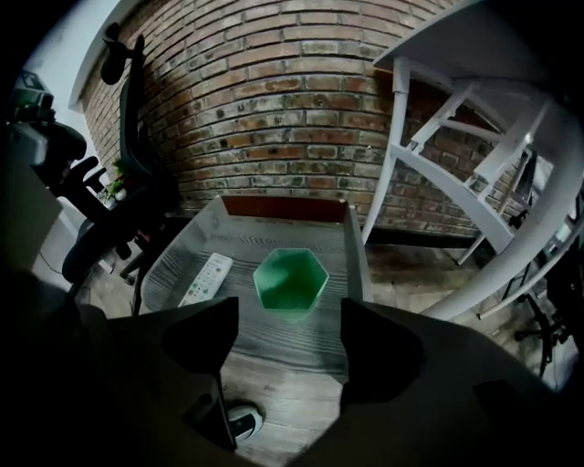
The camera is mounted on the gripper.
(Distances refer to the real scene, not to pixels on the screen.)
[request] how far between point 316,205 and point 286,350
[reply] Around 26.1 centimeters.
[request] What's the camera's distance to point 316,205?
[reply] About 29.0 centimeters from the camera.
[request] Point 246,219 is how far from point 247,150?
[reply] Estimated: 32.1 centimeters.
